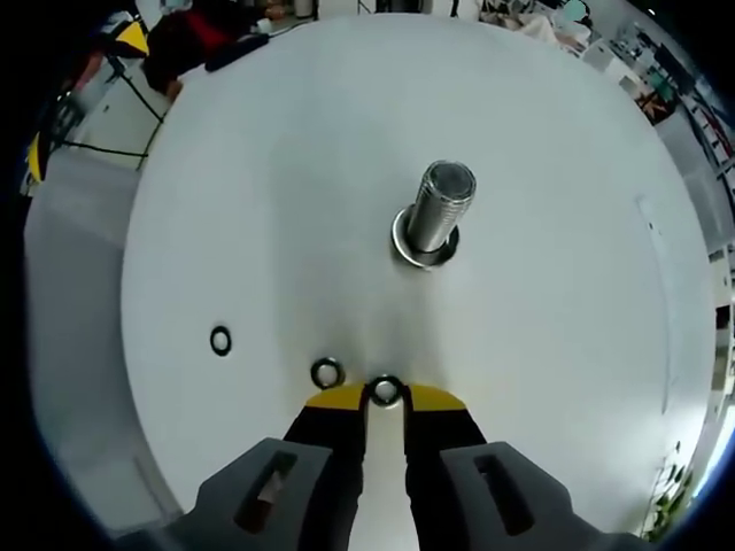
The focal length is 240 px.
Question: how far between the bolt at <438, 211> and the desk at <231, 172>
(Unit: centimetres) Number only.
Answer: 16.2

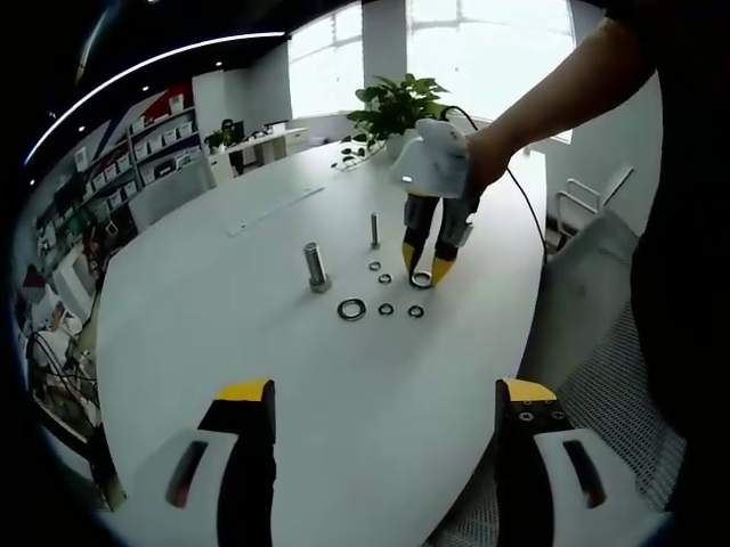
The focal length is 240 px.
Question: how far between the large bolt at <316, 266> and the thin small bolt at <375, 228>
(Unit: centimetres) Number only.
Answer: 12.3

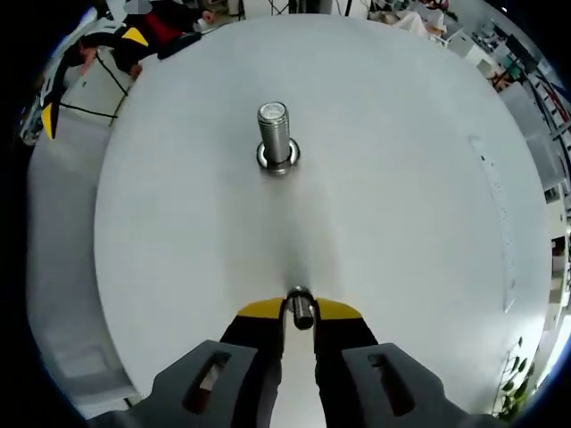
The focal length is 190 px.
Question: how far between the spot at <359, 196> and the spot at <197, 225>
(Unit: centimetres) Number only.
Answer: 14.2

